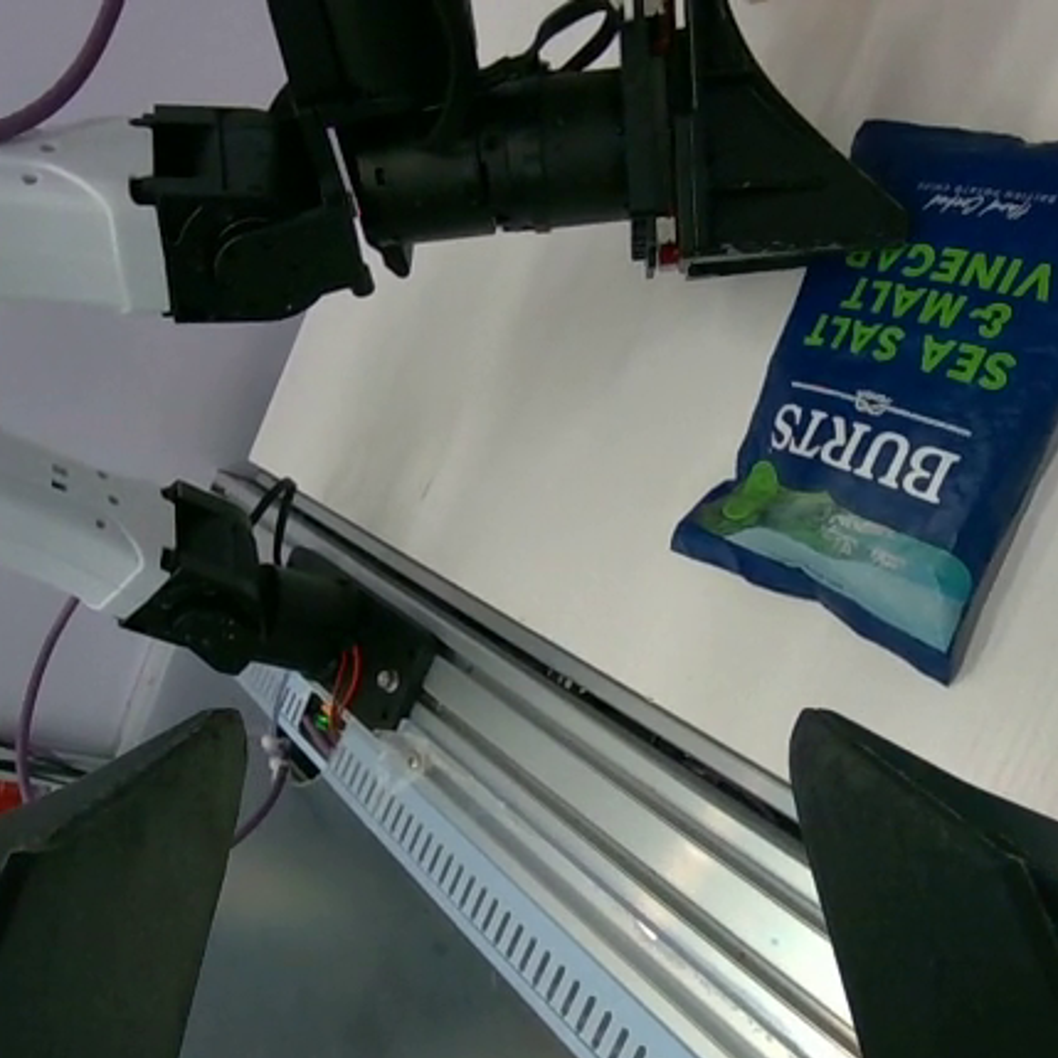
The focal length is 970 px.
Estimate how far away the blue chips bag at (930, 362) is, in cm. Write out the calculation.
Physical size ≈ 18.2 cm
Opposite edges: (814, 599), (1040, 143)
Size in the image = √((1040 − 814)² + (599 − 143)²) = 509 px
Depth = focal length × physical size ÷ size in the image = 970 × 18.2 ÷ 509 = 34.7 cm
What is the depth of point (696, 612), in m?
0.434
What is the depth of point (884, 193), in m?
0.352
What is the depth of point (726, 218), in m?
0.351
